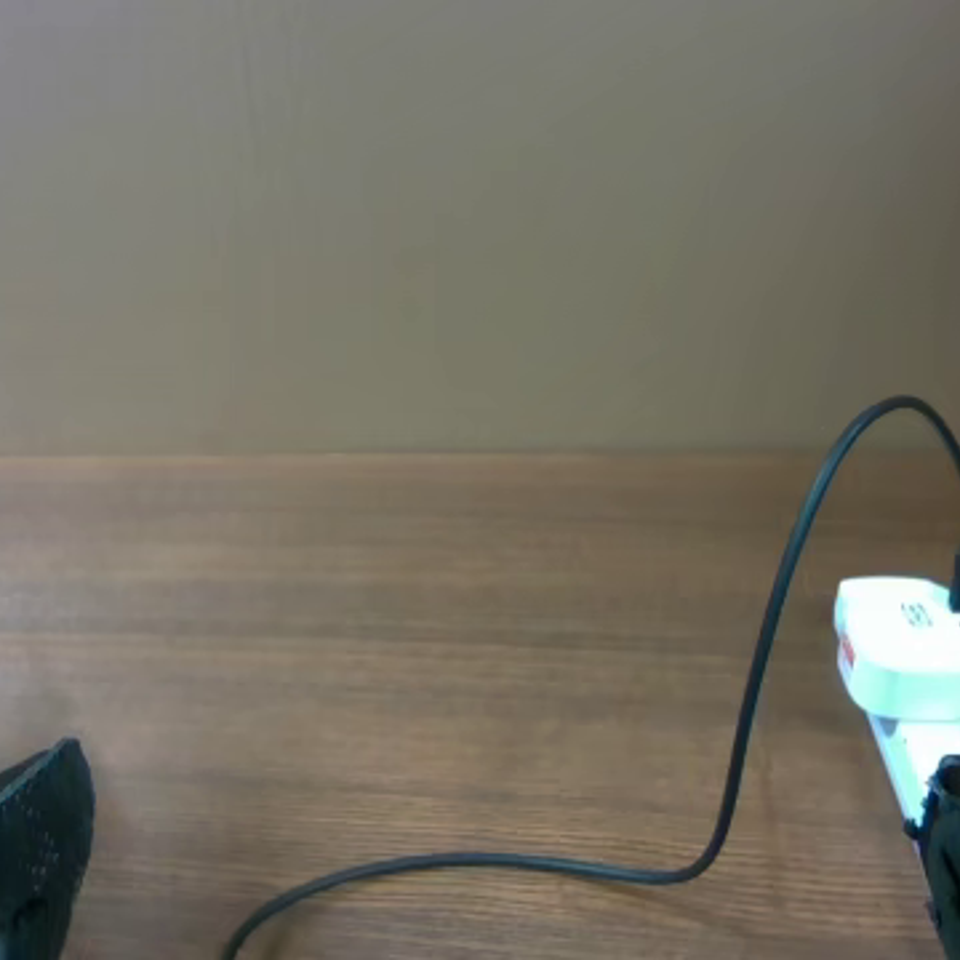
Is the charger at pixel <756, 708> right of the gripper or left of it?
right

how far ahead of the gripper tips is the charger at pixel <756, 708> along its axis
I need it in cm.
20.5 centimetres

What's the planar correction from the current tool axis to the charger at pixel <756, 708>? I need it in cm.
right 9.7 centimetres, then down 15.6 centimetres

